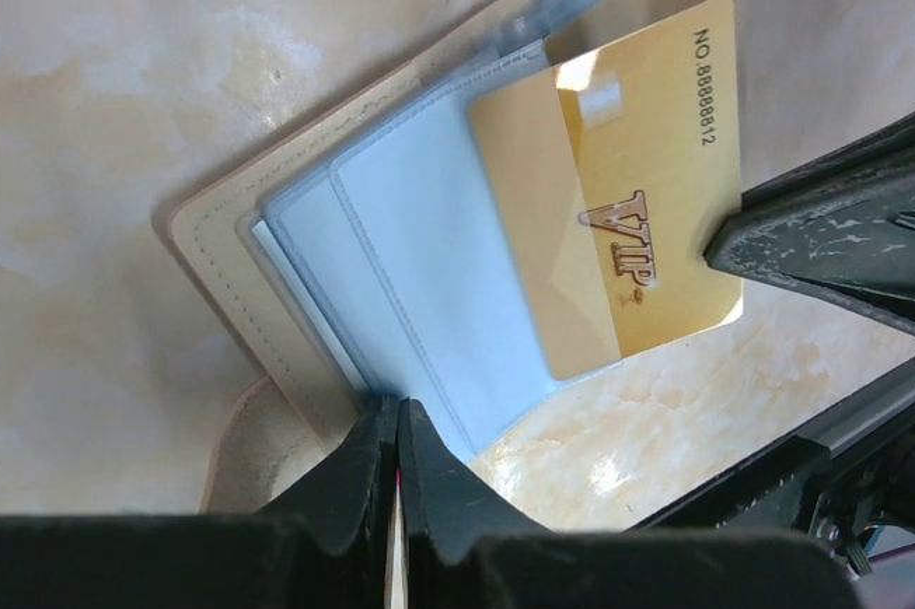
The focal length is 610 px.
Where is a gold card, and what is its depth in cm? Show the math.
Location: (607, 133)
Opposite edges: (506, 232), (738, 156)
Apparent size = √((738 − 506)² + (232 − 156)²) = 244 px
Actual size ≈ 5.3 cm
Depth = focal length × actual size / apparent size = 610 × 5.3 / 244 = 13.2 cm
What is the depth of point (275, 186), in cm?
11.9
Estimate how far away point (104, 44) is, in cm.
9.7
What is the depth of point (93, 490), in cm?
12.2
